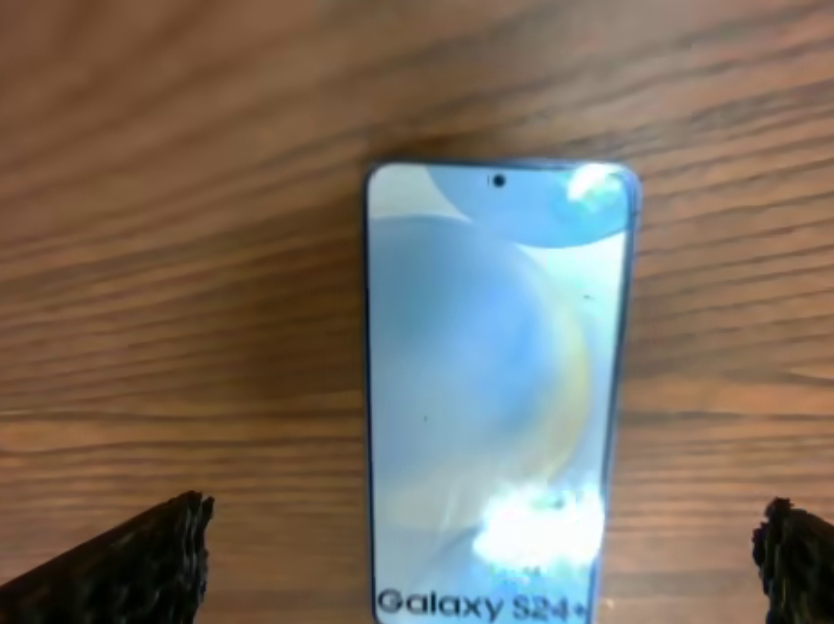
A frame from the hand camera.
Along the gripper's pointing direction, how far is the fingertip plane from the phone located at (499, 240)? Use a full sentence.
Projected onto the approach axis, the distance from the fingertips to the phone comes to 8.6 centimeters.
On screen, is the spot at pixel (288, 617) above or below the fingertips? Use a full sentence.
The spot at pixel (288, 617) appears below the fingertips in the frame.
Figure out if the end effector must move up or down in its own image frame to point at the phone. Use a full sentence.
To point right at the phone, the image-frame shift for the gripper is up.
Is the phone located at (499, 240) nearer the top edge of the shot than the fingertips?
Yes.
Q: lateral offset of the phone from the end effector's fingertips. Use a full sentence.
Lining my fingers up with the phone takes a sideways move of 0.3 centimeters right.
